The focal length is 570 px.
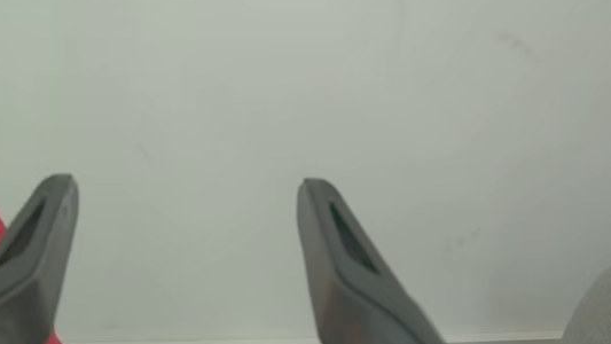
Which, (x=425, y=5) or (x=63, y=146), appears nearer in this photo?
(x=425, y=5)

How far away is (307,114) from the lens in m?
0.64

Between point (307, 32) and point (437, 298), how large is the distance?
1.191ft

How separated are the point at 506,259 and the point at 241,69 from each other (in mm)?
376

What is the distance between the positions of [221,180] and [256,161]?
51 millimetres

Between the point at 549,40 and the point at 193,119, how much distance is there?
379 millimetres

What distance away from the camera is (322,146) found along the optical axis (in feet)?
2.15

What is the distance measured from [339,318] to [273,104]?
56.0 centimetres

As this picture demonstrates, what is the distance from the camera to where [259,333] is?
30.48 inches

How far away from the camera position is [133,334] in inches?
31.30

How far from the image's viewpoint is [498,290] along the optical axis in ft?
2.35

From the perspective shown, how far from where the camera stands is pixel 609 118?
2.040ft

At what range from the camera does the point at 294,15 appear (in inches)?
23.44

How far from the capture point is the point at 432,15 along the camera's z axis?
588mm

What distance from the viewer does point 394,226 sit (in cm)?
69.1

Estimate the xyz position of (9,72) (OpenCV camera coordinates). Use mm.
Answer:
(-369, -125, 639)

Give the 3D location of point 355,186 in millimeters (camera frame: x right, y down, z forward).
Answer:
(54, 16, 672)

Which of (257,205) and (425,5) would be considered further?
(257,205)

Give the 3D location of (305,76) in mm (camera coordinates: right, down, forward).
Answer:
(-3, -105, 621)

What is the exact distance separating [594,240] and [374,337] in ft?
2.22
